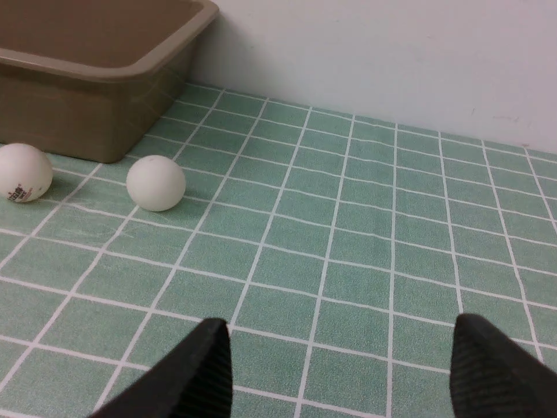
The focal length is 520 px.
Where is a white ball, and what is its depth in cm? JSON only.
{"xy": [19, 173], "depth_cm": 35.1}
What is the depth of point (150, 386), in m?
0.086
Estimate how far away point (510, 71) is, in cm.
53.9
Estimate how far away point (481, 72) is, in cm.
54.4
